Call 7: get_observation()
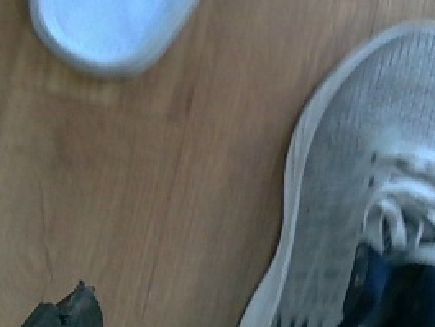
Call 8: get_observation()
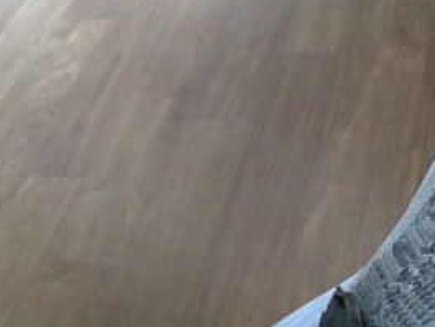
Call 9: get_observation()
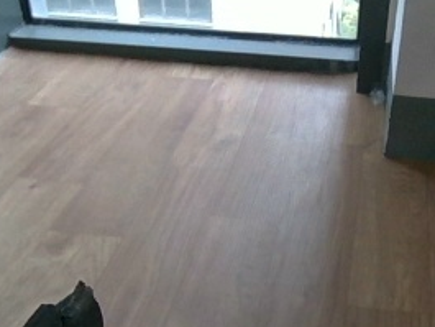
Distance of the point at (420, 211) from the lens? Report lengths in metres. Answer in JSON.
{"answer_m": 0.967}
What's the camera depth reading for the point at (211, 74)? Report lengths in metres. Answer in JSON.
{"answer_m": 1.425}
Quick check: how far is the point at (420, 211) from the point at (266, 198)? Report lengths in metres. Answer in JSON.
{"answer_m": 0.238}
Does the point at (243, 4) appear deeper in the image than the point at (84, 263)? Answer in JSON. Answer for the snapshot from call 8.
{"answer": true}
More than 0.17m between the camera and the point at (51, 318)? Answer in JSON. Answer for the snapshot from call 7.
{"answer": false}
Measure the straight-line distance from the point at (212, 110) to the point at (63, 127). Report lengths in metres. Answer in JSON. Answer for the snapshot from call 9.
{"answer_m": 0.277}
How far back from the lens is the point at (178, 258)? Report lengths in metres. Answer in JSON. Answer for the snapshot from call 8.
{"answer_m": 0.725}
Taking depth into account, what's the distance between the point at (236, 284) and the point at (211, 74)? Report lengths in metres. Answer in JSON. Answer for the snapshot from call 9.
{"answer_m": 0.664}
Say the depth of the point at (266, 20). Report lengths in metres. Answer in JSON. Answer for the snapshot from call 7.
{"answer_m": 0.388}
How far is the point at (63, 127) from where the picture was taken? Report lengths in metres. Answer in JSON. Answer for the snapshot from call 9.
{"answer_m": 1.254}
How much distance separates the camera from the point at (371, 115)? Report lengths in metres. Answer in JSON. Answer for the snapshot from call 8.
{"answer_m": 0.766}
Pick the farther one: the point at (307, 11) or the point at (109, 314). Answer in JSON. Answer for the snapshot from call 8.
{"answer": "point at (307, 11)"}
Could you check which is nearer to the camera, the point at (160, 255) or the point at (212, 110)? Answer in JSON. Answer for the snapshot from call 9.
{"answer": "point at (160, 255)"}
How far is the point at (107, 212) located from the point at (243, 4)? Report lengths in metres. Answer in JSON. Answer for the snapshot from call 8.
{"answer_m": 0.399}
